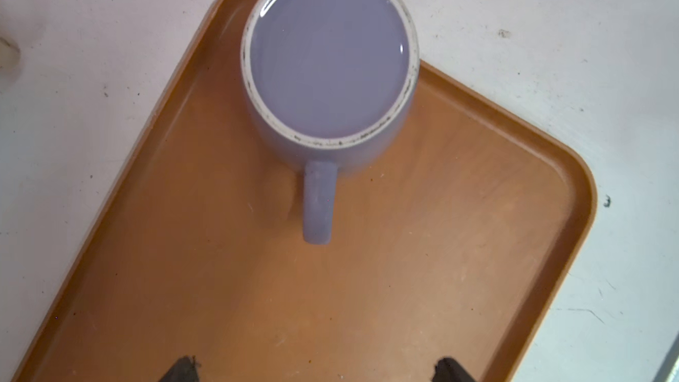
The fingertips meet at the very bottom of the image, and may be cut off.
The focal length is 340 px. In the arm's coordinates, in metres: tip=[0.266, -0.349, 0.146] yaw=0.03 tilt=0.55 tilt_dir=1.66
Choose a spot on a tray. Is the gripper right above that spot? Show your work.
Tray: pixel (300, 299)
Spot straight below the gripper: (321, 286)
Error right in the picture ≈ -0.013 m
Error up in the picture ≈ -0.009 m
Picture right, in the arm's axes = (cos(yaw), sin(yaw)) = (cos(0.03), sin(0.03)) = (1.000, 0.030)
Picture up, in the arm's axes = (-sin(yaw), cos(yaw)) = (-0.030, 1.000)
Move = error right × picture right + error up × picture up = -0.013 × (1.000, 0.030) + (-0.009) × (-0.030, 1.000) = (-0.013, -0.009) m
Target = tip + move = (0.266, -0.349) + (-0.013, -0.009) = (0.253, -0.358) m
Length of the move = √((-0.013)² + (-0.009)²) = 0.016 m
Lined up (within 0.02 m)? 0.016 < 0.02, so yes
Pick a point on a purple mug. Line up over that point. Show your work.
Purple mug: pixel (329, 60)
Spot straight below the gripper: (321, 286)
Error right in the picture ≈ 0.005 m
Error up in the picture ≈ 0.103 m
Picture right, in the arm's axes = (cos(yaw), sin(yaw)) = (cos(0.03), sin(0.03)) = (1.000, 0.030)
Picture up, in the arm's axes = (-sin(yaw), cos(yaw)) = (-0.030, 1.000)
Move = error right × picture right + error up × picture up = 0.005 × (1.000, 0.030) + 0.103 × (-0.030, 1.000) = (0.002, 0.103) m
Target = tip + move = (0.266, -0.349) + (0.002, 0.103) = (0.268, -0.246) m
Length of the move = √(0.002² + 0.103²) = 0.103 m
Lined up before moving (within 0.02 m)? 0.103 ≥ 0.02, so no
